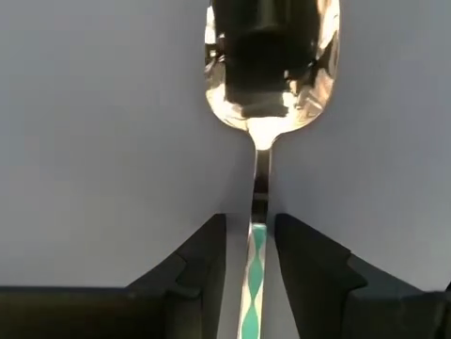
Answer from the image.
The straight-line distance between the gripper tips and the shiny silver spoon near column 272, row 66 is 0.05 meters.
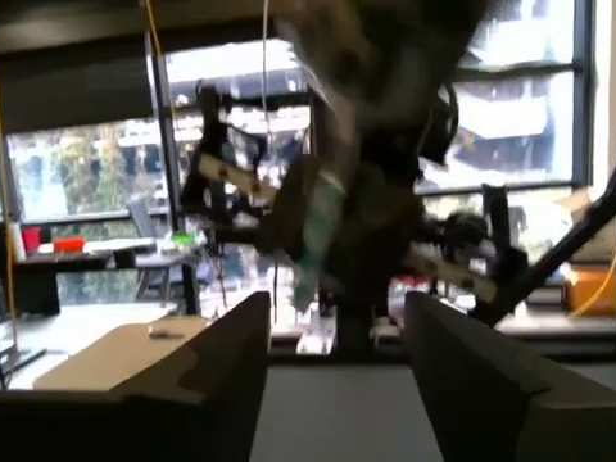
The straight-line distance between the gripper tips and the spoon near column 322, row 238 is 0.08 meters.
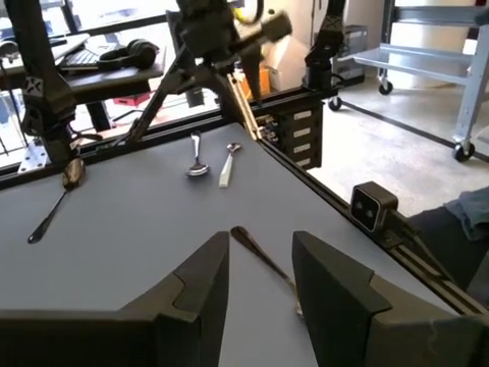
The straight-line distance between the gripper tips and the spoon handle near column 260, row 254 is 0.29 meters.
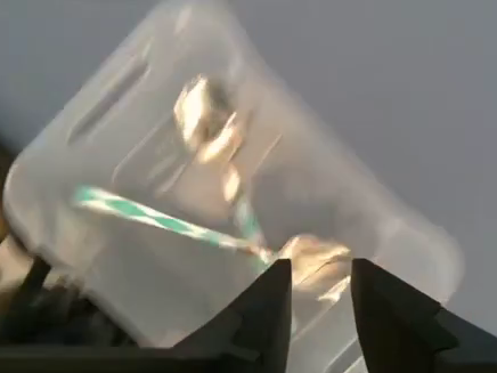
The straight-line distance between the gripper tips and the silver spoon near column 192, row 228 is 0.16 meters.
